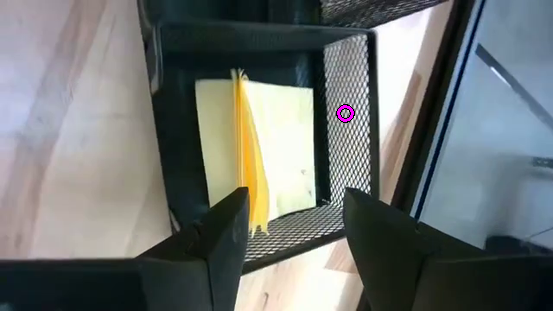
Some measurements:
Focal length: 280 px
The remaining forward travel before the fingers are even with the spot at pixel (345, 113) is 7cm.
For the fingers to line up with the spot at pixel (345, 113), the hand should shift 3cm right.
